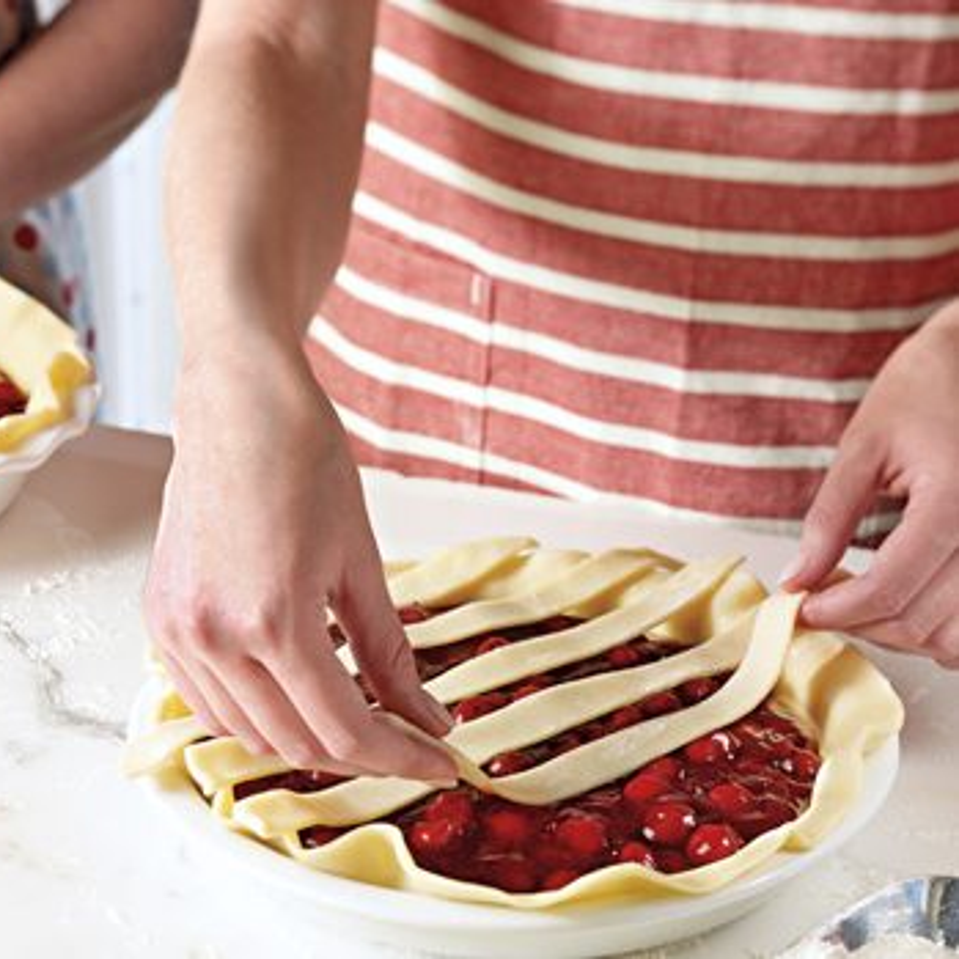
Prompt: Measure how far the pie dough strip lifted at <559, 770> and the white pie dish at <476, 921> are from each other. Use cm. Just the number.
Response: 8.0

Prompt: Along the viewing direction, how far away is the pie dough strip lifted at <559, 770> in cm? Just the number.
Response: 116.7

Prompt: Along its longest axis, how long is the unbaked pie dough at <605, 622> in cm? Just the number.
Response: 26.8

